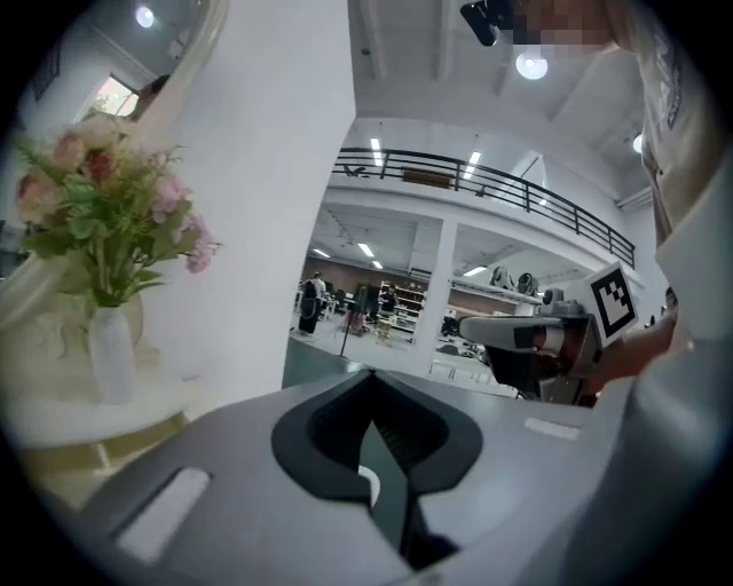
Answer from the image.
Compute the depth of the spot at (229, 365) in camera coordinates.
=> It's roughly 0.40 m from the lens.
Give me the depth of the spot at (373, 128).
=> That's 3.24 m.
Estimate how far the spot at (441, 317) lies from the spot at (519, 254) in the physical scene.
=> ~2.05 m
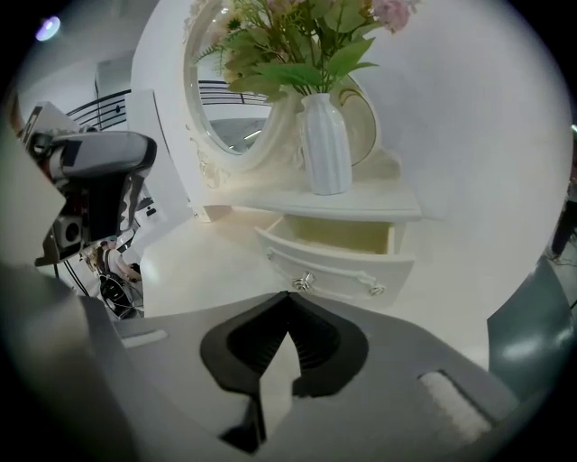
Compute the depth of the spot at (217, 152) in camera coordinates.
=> It's roughly 0.43 m from the lens.
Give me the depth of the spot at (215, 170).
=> That's 0.50 m.
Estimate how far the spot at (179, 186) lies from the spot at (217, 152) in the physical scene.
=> ~0.91 m
